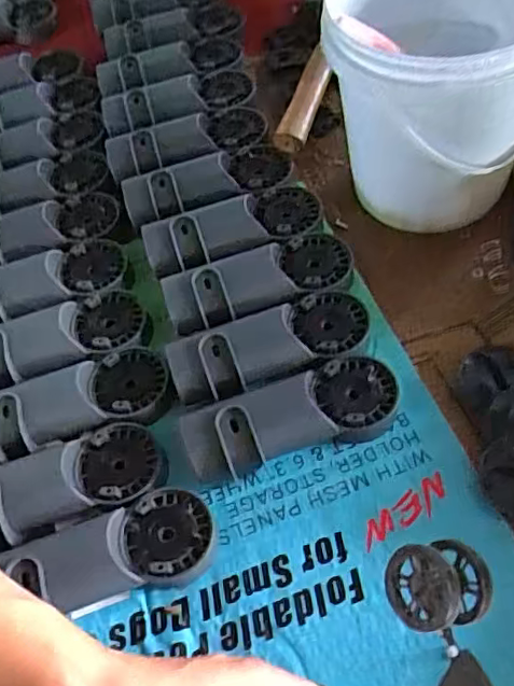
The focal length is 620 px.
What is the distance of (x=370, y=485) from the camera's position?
17.45 inches

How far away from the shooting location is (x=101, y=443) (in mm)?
477

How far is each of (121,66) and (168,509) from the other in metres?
0.534

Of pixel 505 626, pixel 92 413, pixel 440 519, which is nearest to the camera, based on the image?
pixel 505 626

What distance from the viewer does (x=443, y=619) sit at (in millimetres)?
383

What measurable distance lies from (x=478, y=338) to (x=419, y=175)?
14.1cm

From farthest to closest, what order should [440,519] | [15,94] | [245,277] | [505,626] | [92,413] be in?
1. [15,94]
2. [245,277]
3. [92,413]
4. [440,519]
5. [505,626]

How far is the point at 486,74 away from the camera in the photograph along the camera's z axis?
1.409 feet

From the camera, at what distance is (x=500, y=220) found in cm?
55.7

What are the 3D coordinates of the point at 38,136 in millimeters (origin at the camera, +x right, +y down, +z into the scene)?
(-234, -220, 697)

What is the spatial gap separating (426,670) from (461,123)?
0.378 m

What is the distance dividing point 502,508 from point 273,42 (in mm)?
635

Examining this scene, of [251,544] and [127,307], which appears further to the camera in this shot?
[127,307]

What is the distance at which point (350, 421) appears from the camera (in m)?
0.446

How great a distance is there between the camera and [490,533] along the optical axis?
40.6 cm

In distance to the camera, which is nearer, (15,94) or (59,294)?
(59,294)

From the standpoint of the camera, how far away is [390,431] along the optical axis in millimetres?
462

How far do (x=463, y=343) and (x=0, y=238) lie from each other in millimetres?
441

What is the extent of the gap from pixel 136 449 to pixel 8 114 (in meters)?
0.460

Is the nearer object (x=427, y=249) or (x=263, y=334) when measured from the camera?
(x=263, y=334)

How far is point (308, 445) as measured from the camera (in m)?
0.454

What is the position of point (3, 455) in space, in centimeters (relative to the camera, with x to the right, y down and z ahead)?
(-19.2, 8.6, 47.4)

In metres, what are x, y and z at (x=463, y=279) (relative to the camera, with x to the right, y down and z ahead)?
(0.180, -0.055, 0.538)
